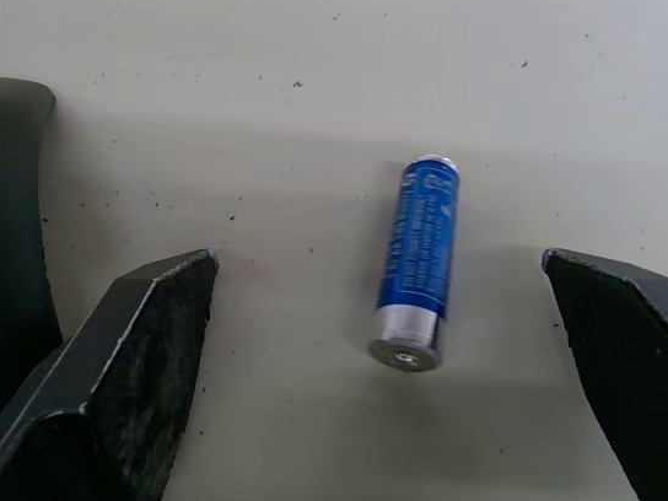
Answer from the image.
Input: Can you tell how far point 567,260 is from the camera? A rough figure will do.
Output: 9cm
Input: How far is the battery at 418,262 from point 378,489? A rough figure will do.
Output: 4cm
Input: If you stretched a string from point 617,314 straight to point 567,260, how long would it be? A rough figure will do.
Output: 2cm
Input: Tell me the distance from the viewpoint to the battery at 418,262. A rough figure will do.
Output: 10cm
